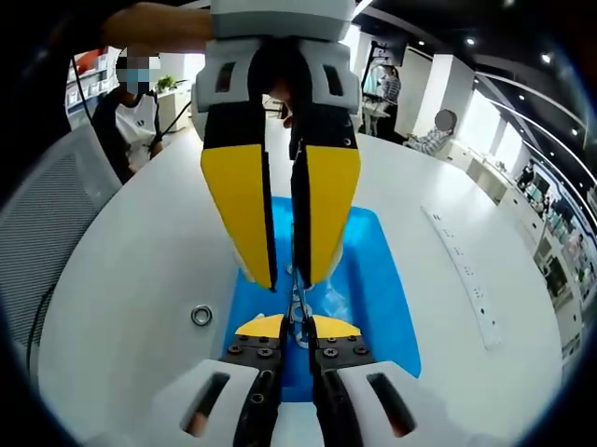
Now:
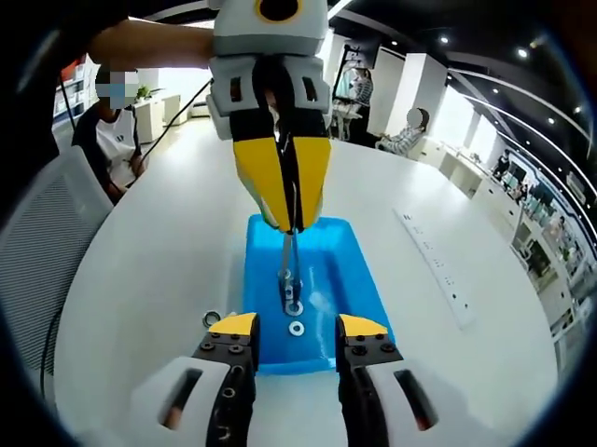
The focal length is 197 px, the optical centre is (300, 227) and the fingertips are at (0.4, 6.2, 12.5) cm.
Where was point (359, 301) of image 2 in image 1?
[381, 308]
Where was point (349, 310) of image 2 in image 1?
[365, 317]
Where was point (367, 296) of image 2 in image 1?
[392, 303]
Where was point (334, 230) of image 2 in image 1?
[358, 222]
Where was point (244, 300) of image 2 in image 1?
[235, 296]
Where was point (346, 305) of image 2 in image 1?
[364, 312]
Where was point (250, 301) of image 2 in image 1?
[243, 298]
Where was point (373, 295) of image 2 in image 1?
[400, 302]
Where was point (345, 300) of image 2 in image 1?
[364, 305]
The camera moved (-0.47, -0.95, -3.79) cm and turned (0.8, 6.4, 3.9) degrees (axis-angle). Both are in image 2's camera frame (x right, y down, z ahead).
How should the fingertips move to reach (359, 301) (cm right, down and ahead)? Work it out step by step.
Match in image 1: (381, 308)
Lens distortion: too large to triangulate
Depth by eye ≈ 18.7 cm
Right of the camera ≈ 6.2 cm
Down from the camera ≈ 7.6 cm
From the fingertips = (right, down, depth) − fingertips = (6.2, 7.6, 18.7) − (0.4, 6.2, 12.5) = (5.8, 1.4, 6.2) cm
If I closed now, would that point be between the fingertips? no
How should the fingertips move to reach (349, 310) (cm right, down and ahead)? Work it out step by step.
Match in image 1: (365, 317)
Lens distortion: too large to triangulate
Depth by eye ≈ 19.8 cm
Right of the camera ≈ 5.4 cm
Down from the camera ≈ 9.1 cm
From the fingertips = (right, down, depth) − fingertips = (5.4, 9.1, 19.8) − (0.4, 6.2, 12.5) = (5.0, 2.9, 7.3) cm
If I closed now, would that point be between the fingertips? no
